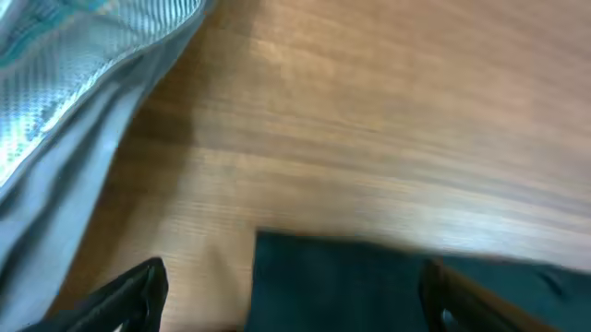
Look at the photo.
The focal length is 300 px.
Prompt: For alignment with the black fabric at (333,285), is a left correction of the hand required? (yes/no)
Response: No

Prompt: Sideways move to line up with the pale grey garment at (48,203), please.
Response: 7.1 cm left

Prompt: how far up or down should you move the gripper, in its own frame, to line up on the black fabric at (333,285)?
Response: 5.6 cm down

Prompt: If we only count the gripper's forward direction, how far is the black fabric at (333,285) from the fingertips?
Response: 4.6 cm

